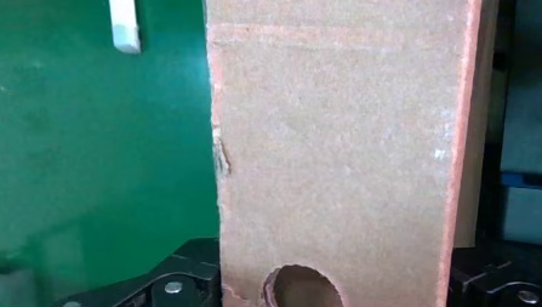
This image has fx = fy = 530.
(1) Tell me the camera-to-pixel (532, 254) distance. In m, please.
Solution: 0.352 m
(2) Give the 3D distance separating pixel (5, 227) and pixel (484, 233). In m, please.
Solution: 1.647 m
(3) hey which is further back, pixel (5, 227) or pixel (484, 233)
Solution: pixel (5, 227)
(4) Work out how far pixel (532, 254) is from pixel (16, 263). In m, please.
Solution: 1.726 m
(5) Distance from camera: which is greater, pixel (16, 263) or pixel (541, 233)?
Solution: pixel (16, 263)
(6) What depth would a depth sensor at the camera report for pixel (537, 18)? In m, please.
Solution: 0.347 m
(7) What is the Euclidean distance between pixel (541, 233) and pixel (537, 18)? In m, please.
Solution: 0.142 m
